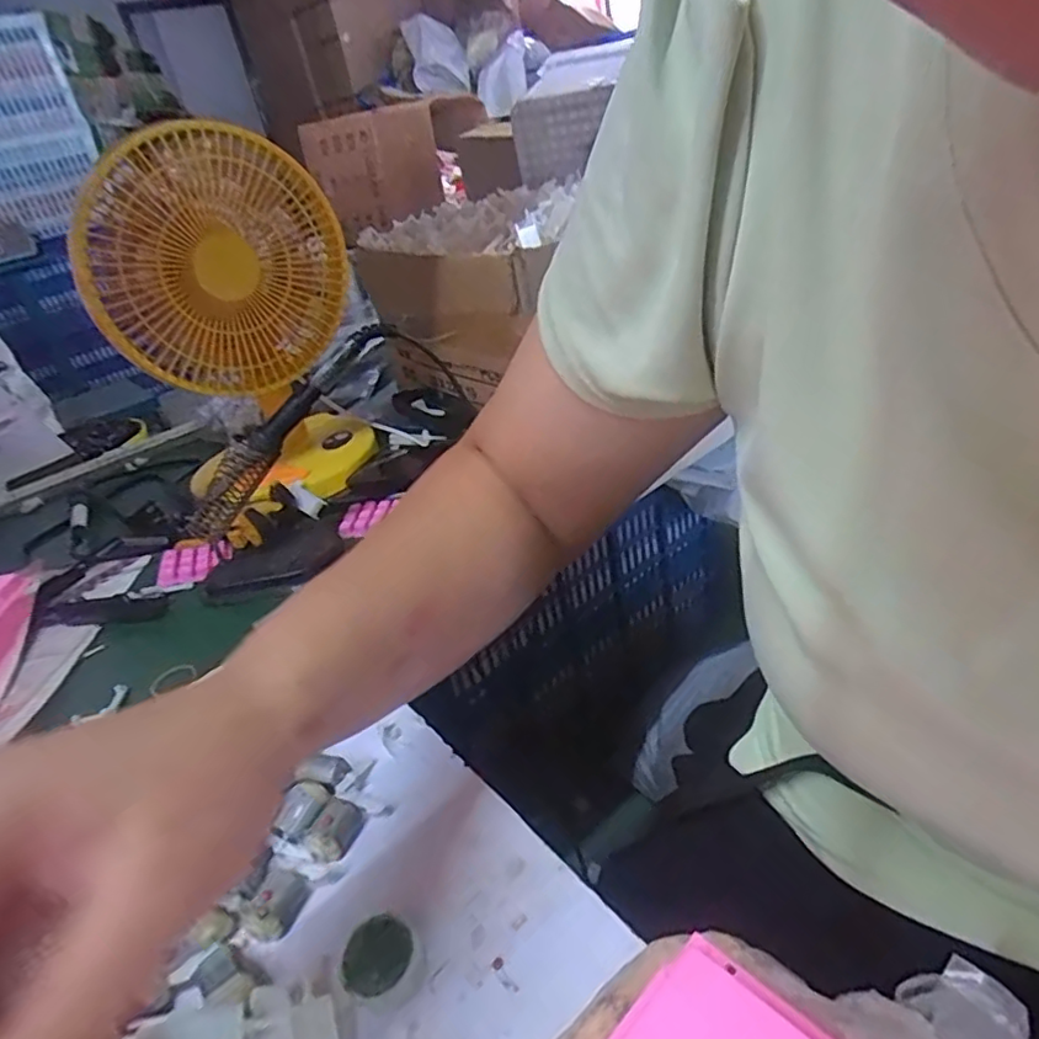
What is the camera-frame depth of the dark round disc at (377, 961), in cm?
28.9
